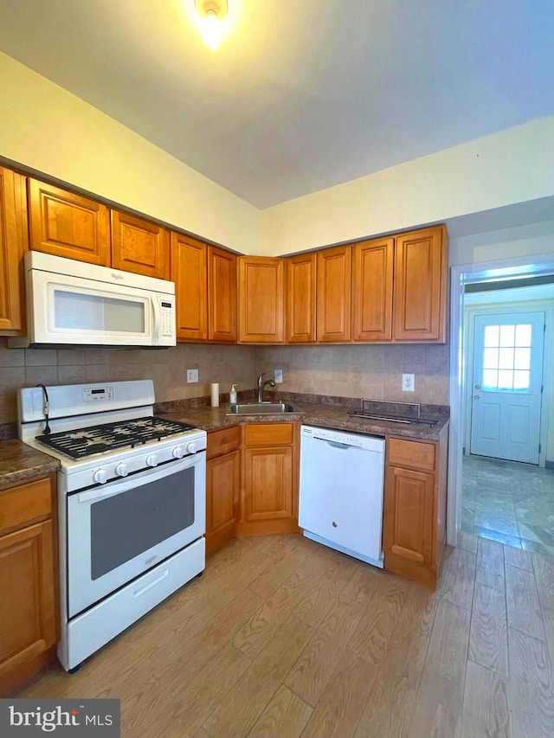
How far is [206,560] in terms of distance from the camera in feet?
6.76

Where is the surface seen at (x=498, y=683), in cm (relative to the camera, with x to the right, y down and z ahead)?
(95, 135, 130)

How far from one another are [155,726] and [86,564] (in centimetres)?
65

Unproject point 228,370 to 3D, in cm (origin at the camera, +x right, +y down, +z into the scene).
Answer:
(-47, 2, 294)

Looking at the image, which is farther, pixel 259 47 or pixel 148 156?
pixel 148 156

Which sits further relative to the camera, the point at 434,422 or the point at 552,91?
the point at 434,422

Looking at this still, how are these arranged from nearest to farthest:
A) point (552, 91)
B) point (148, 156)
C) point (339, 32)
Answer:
1. point (339, 32)
2. point (552, 91)
3. point (148, 156)

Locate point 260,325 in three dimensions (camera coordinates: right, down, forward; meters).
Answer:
(-0.14, -0.37, 2.62)

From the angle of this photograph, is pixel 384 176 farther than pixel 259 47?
Yes

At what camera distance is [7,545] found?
116 cm

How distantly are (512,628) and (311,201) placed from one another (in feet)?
9.70

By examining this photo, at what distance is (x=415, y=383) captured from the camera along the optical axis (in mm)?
2375

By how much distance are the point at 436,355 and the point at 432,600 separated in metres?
1.57

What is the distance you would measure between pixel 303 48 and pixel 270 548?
9.16 feet

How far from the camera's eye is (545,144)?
1.59m

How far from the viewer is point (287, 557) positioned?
82.7 inches

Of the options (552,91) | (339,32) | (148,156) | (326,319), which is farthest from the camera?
(326,319)

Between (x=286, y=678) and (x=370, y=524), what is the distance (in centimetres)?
92

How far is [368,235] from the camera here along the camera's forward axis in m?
2.17

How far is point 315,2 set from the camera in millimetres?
1082

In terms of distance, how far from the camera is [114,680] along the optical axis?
130 cm

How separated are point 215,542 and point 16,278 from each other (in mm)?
1924

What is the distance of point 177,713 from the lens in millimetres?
1186
